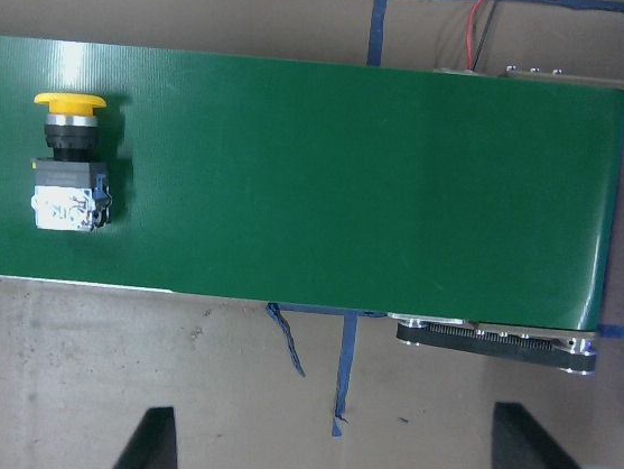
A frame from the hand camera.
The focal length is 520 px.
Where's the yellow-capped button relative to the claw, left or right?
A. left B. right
A
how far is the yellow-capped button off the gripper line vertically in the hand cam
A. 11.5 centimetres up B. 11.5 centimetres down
A
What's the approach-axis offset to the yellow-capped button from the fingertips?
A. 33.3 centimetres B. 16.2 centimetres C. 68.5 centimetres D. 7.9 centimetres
B
